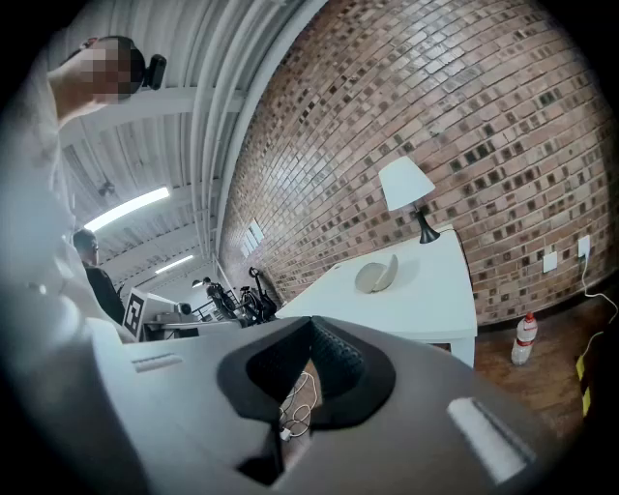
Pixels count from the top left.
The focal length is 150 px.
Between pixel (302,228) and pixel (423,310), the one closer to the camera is pixel (423,310).
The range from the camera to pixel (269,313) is 6.7 ft.
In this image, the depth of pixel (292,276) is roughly 5.5 ft.
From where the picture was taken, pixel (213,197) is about 9.2 ft away.
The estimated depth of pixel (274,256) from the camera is 6.0 ft.
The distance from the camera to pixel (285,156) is 3.4 ft.
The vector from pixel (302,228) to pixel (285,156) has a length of 2.0 ft.
